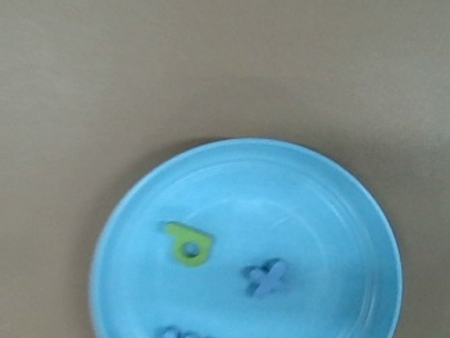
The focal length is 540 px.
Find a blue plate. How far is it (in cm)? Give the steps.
Location: (246, 278)
Edges: (90, 287), (400, 287)
Apparent size = 400 − 90 = 310 px
Actual size ≈ 19.9 cm
Distance from the camera = focal length × actual size ÷ apparent size = 540 × 19.9 ÷ 310 = 34.7 cm
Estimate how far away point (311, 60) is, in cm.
34.7
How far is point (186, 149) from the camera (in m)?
0.36
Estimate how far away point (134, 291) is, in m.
0.37
